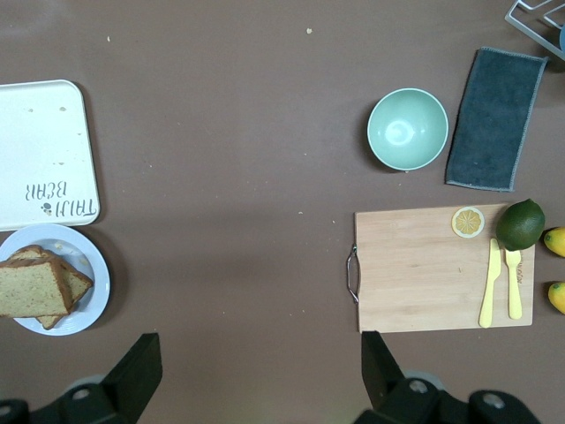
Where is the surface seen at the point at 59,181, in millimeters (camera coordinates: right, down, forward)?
(-426, -60, 642)

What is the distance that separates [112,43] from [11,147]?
276mm

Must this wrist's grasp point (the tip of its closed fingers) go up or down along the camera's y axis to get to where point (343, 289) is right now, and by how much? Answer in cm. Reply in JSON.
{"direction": "down", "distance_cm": 8.6}

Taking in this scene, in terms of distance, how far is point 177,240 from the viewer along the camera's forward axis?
65.4 cm

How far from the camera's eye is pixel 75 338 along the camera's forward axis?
69.1 centimetres

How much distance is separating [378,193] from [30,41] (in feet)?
2.254

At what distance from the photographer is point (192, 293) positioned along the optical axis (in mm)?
669

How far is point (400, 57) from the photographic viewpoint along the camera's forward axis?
23.50 inches

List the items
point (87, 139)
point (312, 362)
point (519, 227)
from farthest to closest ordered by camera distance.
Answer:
point (312, 362)
point (87, 139)
point (519, 227)

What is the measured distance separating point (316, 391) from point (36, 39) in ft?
2.792

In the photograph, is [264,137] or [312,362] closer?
[264,137]

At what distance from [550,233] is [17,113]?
1004mm

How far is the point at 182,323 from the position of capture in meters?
0.678

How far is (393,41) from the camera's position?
0.593 meters

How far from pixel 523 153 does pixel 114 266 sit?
0.800 metres

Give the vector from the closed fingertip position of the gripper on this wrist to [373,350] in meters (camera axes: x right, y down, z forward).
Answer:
(0.045, -0.008, -0.035)

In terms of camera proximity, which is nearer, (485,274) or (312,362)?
(485,274)

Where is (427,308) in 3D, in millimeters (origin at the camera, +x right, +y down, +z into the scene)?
(273, 182, 647)

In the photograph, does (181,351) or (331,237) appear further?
(181,351)

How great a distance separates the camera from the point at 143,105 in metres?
0.620

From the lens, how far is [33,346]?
27.40 inches

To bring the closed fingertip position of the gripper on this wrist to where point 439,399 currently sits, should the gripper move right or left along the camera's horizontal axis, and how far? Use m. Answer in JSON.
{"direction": "right", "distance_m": 0.056}

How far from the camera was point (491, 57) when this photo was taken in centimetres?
58.7

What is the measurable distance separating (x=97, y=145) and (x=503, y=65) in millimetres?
743

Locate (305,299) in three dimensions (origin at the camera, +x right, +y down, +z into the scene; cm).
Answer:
(4.2, 16.6, 66.3)

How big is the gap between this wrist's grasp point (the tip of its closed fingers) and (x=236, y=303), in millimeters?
525

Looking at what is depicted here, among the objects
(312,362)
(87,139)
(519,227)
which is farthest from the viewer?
(312,362)
